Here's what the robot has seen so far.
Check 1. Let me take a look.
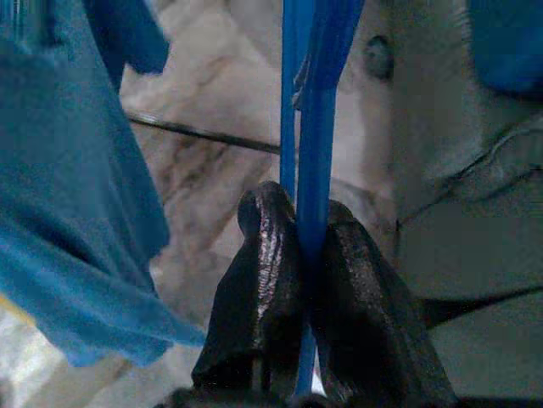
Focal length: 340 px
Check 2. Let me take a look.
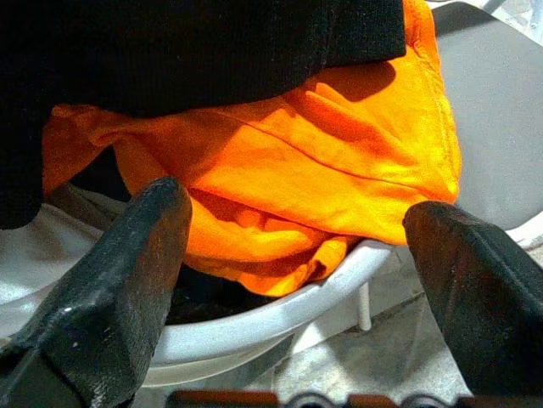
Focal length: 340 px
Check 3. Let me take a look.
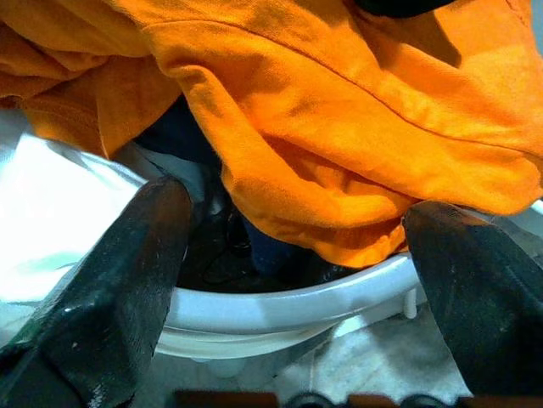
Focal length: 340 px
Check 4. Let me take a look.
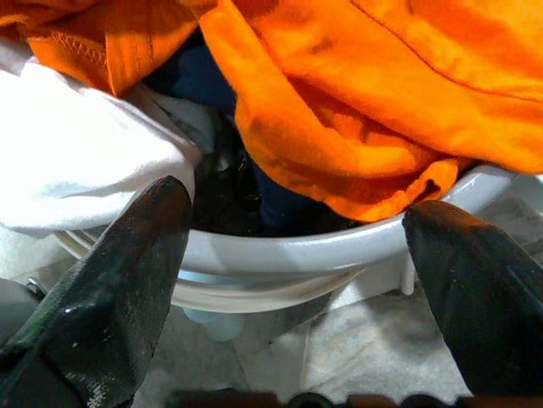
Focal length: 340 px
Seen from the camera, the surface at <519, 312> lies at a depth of 5.9cm.
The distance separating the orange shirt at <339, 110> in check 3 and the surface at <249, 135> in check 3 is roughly 3.9cm.
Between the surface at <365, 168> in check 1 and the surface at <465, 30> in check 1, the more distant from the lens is the surface at <365, 168> in check 1.
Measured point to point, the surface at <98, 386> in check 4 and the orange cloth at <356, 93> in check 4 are 11.4cm apart.
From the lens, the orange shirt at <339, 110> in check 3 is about 13.7cm away.
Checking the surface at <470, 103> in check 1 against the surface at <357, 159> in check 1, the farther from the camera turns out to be the surface at <357, 159> in check 1.
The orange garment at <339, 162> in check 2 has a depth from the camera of 17.8cm.
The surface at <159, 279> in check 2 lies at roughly 7.9cm from the camera.
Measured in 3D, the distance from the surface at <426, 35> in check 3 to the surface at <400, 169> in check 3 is 8.1cm.
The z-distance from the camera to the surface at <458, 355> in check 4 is 7.8cm.
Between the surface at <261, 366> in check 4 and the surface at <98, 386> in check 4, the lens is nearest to the surface at <98, 386> in check 4.
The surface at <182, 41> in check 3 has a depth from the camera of 11.3cm.
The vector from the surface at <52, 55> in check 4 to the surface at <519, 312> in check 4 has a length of 17.5cm.
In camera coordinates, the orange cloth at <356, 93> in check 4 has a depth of 12.5cm.
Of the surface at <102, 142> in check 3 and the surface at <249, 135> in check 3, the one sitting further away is the surface at <102, 142> in check 3.
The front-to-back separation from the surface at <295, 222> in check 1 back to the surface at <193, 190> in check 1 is 77.5cm.
